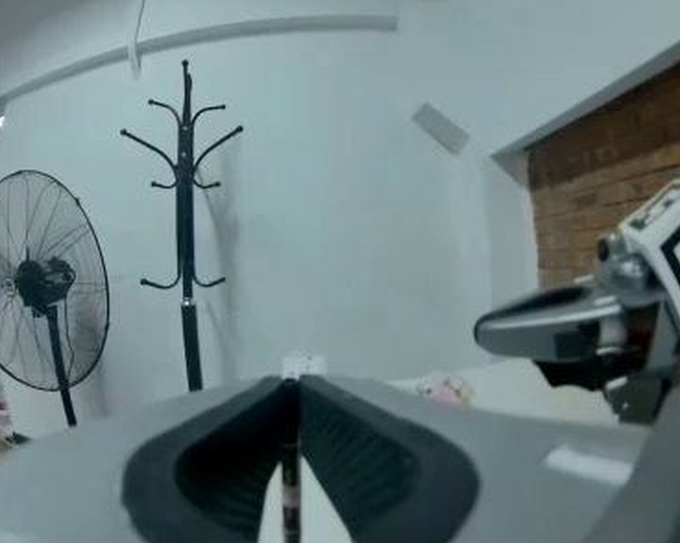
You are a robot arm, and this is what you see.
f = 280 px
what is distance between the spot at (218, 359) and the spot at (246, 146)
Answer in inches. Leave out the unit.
32.2
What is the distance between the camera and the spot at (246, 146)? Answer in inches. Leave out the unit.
37.0
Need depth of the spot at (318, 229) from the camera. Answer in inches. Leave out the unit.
39.0
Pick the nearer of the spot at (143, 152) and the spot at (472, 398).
spot at (472, 398)
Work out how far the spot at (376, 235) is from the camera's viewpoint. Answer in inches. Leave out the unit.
40.2
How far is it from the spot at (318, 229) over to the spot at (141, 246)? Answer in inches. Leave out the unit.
27.2
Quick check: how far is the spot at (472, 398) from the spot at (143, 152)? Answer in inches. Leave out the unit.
53.0
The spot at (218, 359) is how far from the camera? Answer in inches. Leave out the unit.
38.1
